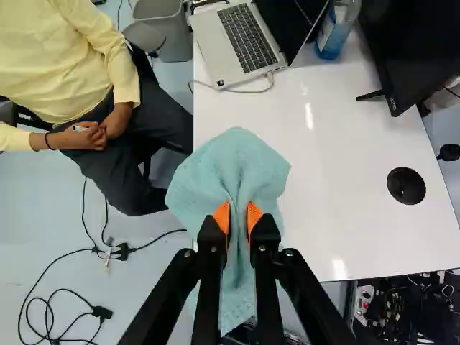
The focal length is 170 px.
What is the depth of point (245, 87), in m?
0.488
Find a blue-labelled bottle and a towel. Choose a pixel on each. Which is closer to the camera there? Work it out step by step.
Blue-labelled bottle: at (336, 32), depth ≈ 42.2 cm
Towel: at (237, 167), depth ≈ 18.1 cm
Comparison: 18.1 < 42.2
Closer to the camera: towel
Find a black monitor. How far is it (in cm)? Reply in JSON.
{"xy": [410, 50], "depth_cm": 33.7}
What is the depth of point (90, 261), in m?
1.145
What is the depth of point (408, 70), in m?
0.347
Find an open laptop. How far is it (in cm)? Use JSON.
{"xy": [244, 43], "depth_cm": 51.2}
